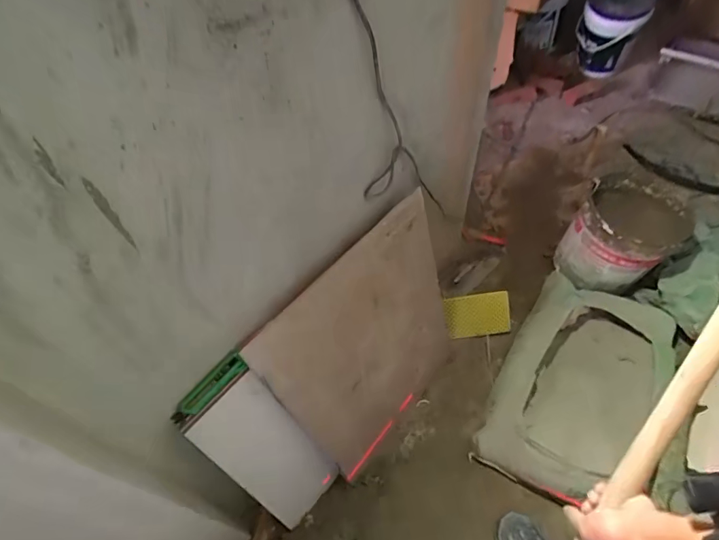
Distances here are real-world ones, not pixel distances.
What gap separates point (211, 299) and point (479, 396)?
0.94 metres

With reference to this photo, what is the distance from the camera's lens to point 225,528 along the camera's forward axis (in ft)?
2.94

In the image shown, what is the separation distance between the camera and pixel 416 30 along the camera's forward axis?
0.80 m

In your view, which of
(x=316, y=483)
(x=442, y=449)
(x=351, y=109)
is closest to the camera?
(x=351, y=109)

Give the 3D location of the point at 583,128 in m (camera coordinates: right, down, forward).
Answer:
(1.114, -0.705, 2.100)

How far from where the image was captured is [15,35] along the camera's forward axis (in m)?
0.32

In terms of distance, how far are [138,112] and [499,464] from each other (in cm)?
114.9

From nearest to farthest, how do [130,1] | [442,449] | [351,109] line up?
1. [130,1]
2. [351,109]
3. [442,449]

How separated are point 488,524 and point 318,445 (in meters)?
0.51

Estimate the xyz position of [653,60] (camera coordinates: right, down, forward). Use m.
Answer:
(1.542, -1.100, 2.214)

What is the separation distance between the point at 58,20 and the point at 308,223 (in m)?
0.51

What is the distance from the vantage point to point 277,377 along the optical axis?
2.690 ft

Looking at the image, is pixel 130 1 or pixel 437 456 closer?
pixel 130 1

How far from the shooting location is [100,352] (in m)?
0.54

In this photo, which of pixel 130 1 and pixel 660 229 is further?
pixel 660 229

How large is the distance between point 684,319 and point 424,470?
93.8cm

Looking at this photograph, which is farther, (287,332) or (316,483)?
(316,483)

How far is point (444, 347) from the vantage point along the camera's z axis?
4.116ft

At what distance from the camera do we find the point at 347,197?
0.84 m

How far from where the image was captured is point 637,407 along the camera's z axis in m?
1.21

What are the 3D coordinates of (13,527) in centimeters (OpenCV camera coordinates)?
(-36.0, 26.8, 43.9)

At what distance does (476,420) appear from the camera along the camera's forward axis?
127.5 centimetres

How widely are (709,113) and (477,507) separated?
2.22 metres
